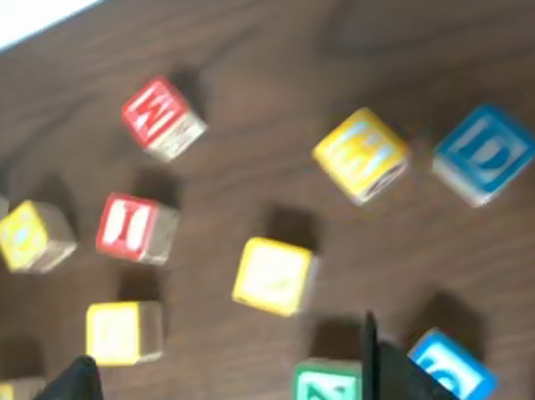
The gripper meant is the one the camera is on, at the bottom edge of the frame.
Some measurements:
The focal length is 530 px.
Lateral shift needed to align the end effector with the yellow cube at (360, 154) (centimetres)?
6.3 cm to the right, roughly.
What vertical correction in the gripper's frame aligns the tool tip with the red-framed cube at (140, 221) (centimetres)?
Shift 5.2 cm down.
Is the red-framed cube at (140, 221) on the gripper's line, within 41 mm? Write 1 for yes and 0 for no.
0
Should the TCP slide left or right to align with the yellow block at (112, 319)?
I'm going with left.
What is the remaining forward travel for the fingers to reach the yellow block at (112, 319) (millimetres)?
The yellow block at (112, 319) is 151 mm ahead.
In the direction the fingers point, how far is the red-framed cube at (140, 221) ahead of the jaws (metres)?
0.176 m in the pointing direction.
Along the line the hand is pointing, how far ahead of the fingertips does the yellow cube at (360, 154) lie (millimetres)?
About 158 mm.
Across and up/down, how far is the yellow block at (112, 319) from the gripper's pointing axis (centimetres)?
You'd move 5.7 cm to the left and 9.7 cm down.
